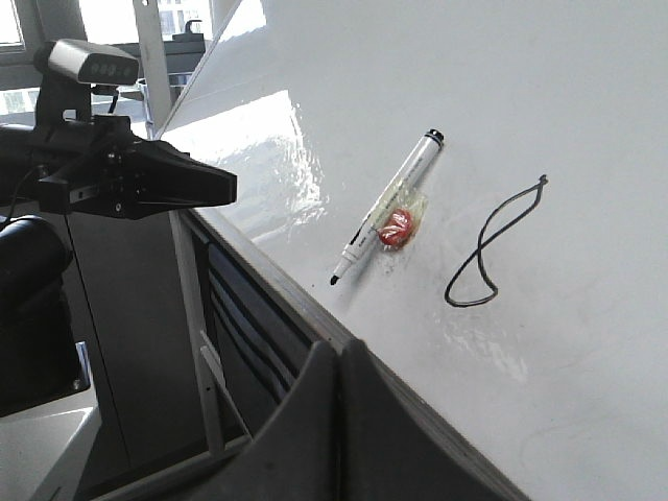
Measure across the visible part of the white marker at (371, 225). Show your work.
True span ≈ 14.2 cm
Edges: (331, 283), (438, 132)
Apparent span = √((438 - 331)² + (283 - 132)²) = 185 px
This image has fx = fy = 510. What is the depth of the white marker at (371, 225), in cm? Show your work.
Depth = focal length · true span / apparent span = 510 · 14.2 / 185 = 39.1 cm
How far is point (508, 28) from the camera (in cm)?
37.7
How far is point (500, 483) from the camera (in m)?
0.258
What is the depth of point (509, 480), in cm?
25.6
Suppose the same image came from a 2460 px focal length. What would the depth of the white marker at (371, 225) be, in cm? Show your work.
Depth = focal length · true span / apparent span = 2460 · 14.2 / 185 = 188.8 cm
